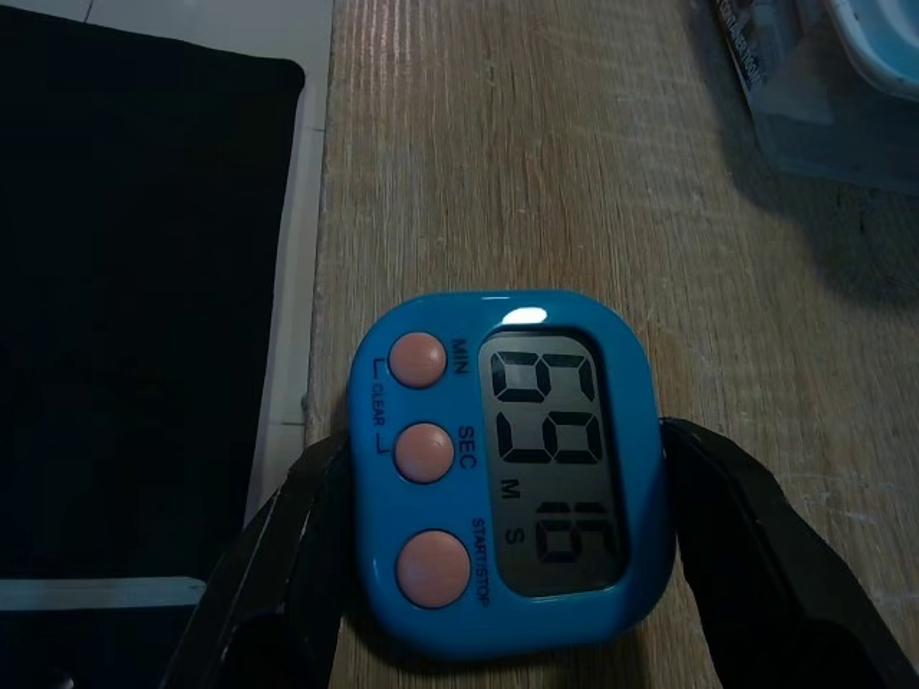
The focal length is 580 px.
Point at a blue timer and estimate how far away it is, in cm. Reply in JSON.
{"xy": [514, 531], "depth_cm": 9.2}
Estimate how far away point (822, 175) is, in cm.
18.9
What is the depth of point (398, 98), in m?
0.162
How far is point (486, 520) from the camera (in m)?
0.091
